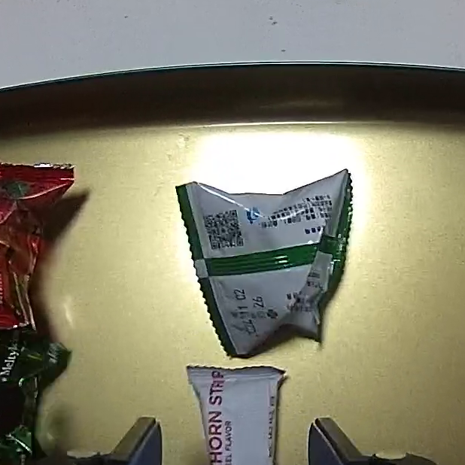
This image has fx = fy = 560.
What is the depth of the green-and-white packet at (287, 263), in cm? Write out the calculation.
Physical span ≈ 5.4 cm
Edge pixels: (195, 271), (343, 259)
Span in the image = √((343 - 195)² + (271 - 259)²) = 148 px
Distance from the camera = focal length · physical span / span in the image = 560 · 5.4 / 148 = 20.4 cm
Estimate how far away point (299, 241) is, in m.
0.190
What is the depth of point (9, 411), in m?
0.175
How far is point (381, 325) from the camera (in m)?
0.209
